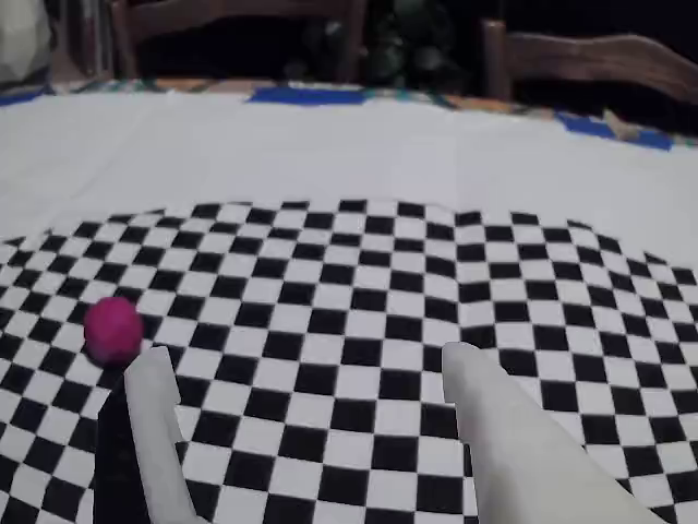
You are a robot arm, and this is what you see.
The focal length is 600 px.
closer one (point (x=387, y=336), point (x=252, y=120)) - point (x=387, y=336)
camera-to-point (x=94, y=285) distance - 32.1 centimeters
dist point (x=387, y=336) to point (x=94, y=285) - 18.0 centimeters
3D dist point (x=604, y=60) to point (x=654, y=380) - 49.1 centimeters
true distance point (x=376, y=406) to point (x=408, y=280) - 9.8 centimeters
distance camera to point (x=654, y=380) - 29.1 centimeters
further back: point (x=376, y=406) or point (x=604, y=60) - point (x=604, y=60)
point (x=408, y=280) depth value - 34.9 centimeters
